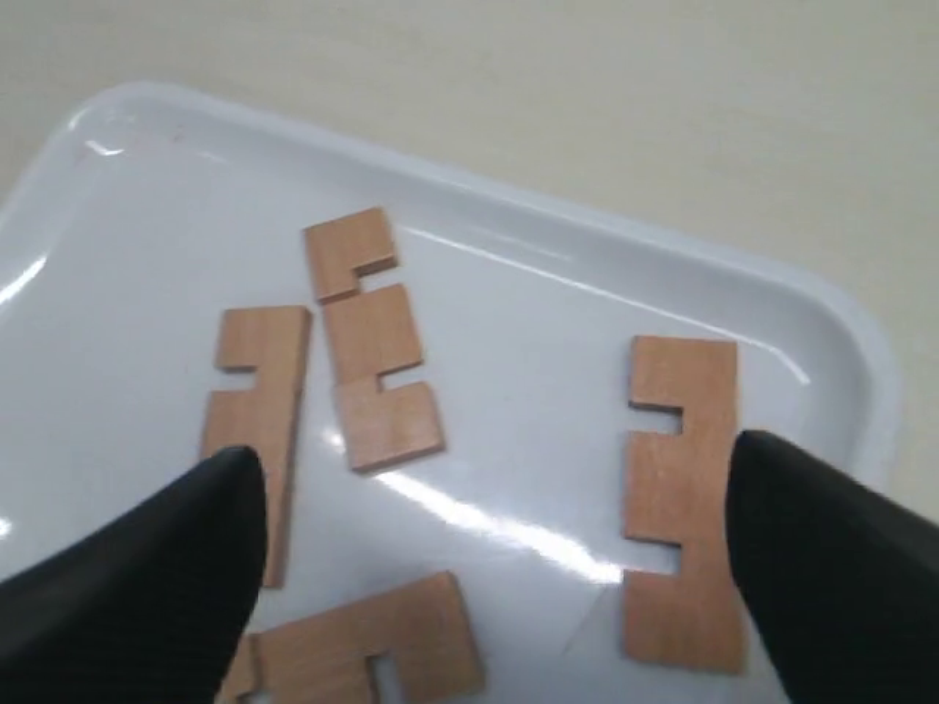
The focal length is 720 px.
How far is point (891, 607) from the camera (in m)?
0.076
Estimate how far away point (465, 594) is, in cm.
17.4
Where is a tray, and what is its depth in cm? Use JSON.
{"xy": [157, 213], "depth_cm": 23.6}
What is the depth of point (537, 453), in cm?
18.4
